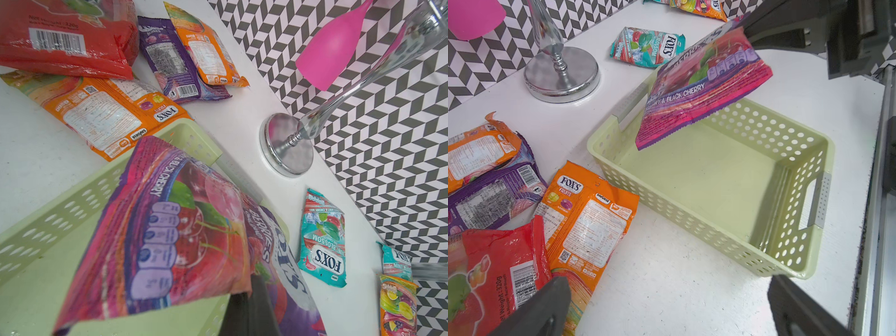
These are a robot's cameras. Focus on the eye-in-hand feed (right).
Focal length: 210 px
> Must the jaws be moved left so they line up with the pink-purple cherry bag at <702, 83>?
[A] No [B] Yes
[A]
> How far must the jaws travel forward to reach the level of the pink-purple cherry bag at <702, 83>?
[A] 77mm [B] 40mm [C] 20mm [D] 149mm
[D]
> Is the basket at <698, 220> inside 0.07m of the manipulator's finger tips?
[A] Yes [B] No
[B]
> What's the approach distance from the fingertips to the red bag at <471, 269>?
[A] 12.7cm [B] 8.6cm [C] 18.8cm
[B]
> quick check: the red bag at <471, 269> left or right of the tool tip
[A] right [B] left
[B]
